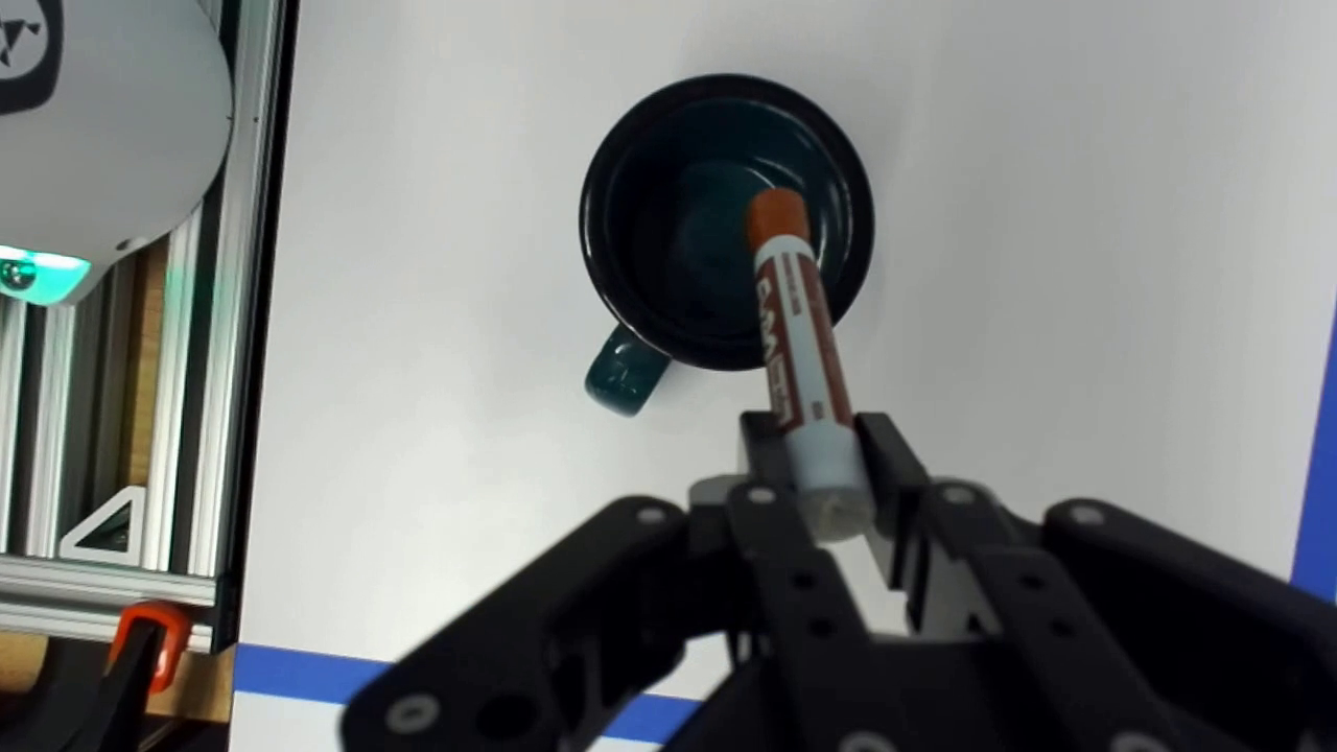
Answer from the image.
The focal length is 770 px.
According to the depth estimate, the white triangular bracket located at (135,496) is 36.2 cm from the camera.
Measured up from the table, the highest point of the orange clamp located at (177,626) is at 1.5 cm.
